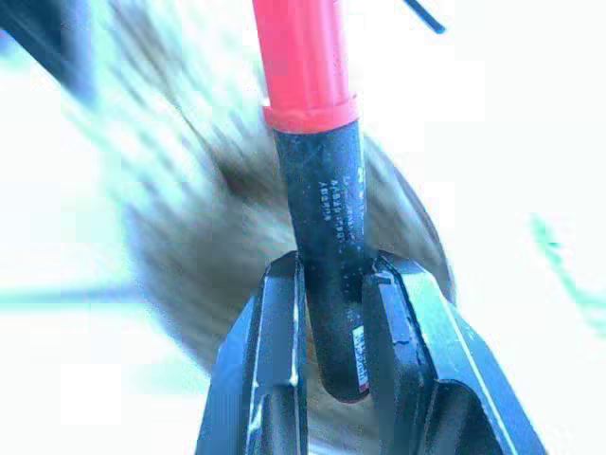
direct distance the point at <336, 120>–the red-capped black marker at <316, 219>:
2.2cm
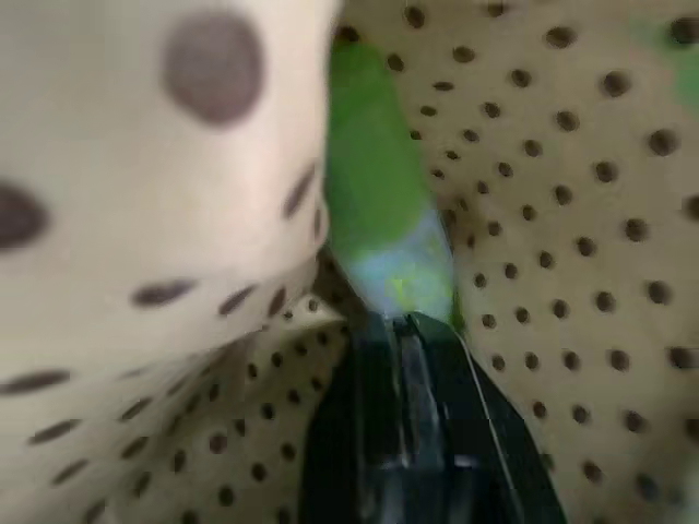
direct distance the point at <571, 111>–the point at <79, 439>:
9.7cm
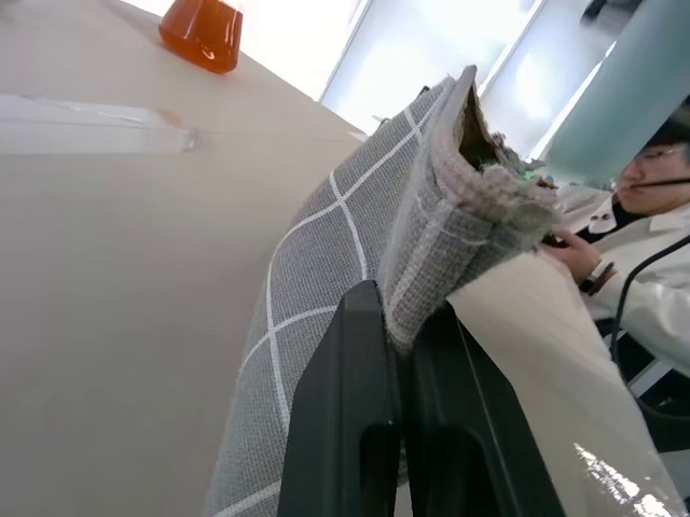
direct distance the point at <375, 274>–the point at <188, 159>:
25.0cm
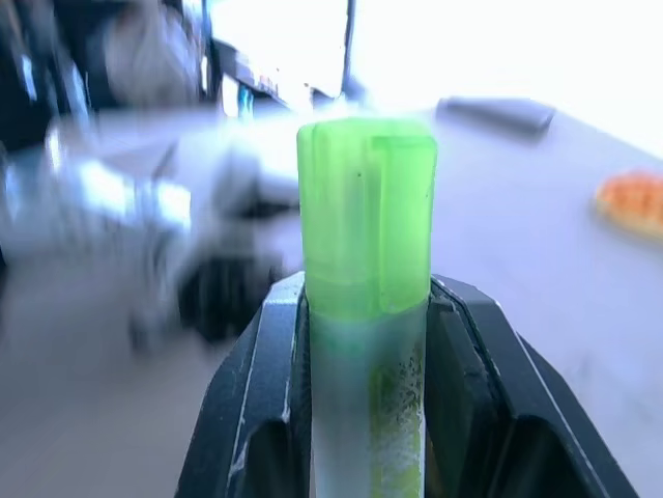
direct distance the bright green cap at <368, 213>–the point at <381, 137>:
1.3cm
